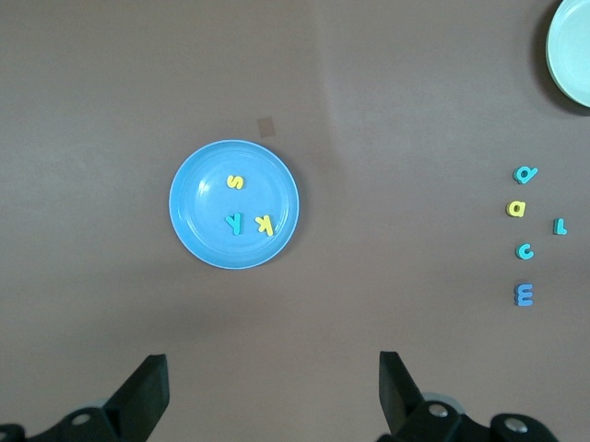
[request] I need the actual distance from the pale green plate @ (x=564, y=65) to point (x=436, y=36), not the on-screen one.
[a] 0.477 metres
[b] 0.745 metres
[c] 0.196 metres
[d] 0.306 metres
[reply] [c] 0.196 metres
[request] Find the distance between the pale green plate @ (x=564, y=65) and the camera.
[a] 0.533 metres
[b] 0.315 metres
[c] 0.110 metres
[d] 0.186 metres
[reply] [a] 0.533 metres
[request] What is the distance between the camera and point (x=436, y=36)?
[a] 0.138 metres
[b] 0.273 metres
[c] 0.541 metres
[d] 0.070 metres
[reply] [c] 0.541 metres
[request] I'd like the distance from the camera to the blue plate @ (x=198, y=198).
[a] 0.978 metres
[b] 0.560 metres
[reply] [b] 0.560 metres
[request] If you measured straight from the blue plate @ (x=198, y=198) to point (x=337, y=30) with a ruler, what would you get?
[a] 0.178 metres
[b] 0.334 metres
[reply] [b] 0.334 metres
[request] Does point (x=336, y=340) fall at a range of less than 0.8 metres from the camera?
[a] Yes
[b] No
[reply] [a] Yes
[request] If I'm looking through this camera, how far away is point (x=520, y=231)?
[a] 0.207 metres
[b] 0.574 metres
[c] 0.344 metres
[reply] [b] 0.574 metres
